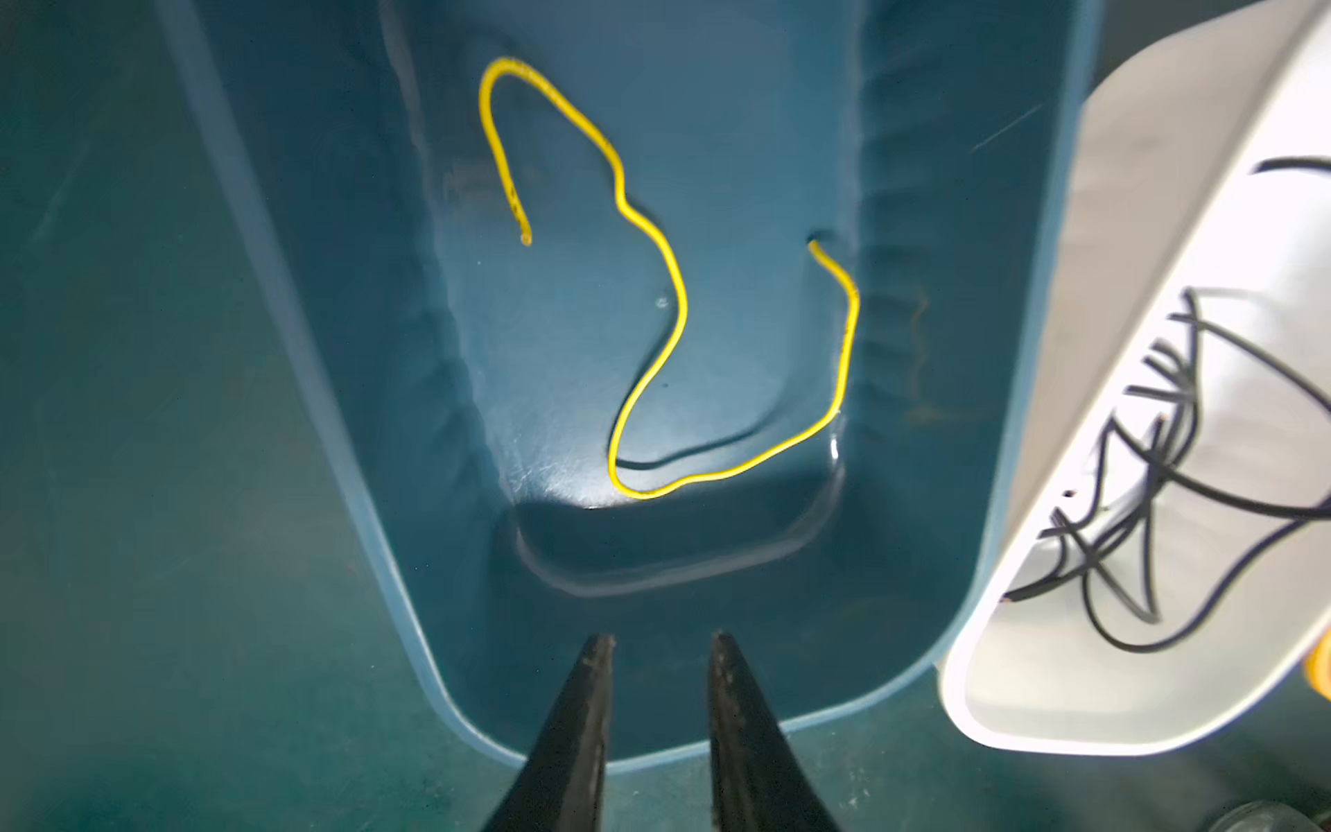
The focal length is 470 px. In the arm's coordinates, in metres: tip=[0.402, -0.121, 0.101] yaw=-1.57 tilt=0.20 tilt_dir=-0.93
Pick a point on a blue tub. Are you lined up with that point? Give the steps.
Blue tub: pixel (403, 403)
Going straight down, the gripper lands at: (614, 461)
Error right in the picture ≈ -0.057 m
Error up in the picture ≈ 0.038 m
Picture right, in the arm's axes = (cos(yaw), sin(yaw)) = (cos(-1.57), sin(-1.57)) = (0.001, -1.000)
Picture up, in the arm's axes = (-sin(yaw), cos(yaw)) = (1.000, 0.001)
Move = error right × picture right + error up × picture up = -0.057 × (0.001, -1.000) + 0.038 × (1.000, 0.001) = (0.038, 0.057) m
Target = tip + move = (0.402, -0.121) + (0.038, 0.057) = (0.440, -0.064) m
Distance to move = √(0.038² + 0.057²) = 0.069 m
Lined up (within 0.02 m)? 0.069 ≥ 0.02, so no
